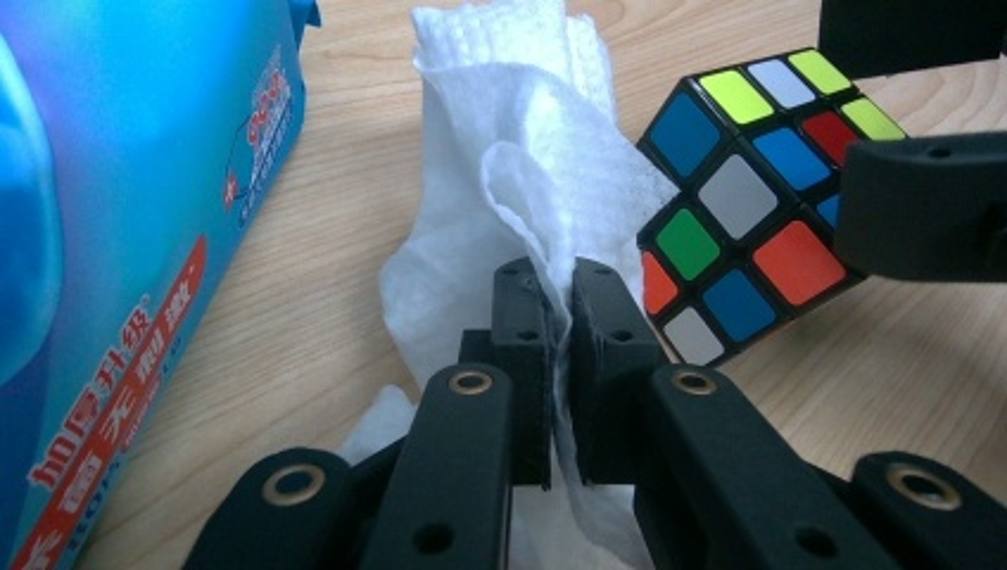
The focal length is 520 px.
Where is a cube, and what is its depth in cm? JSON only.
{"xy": [744, 203], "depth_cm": 10.9}
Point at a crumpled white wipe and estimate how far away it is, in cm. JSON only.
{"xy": [535, 155], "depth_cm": 8.7}
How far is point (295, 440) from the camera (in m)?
0.108
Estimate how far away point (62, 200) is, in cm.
6.1
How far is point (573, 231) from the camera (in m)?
0.085
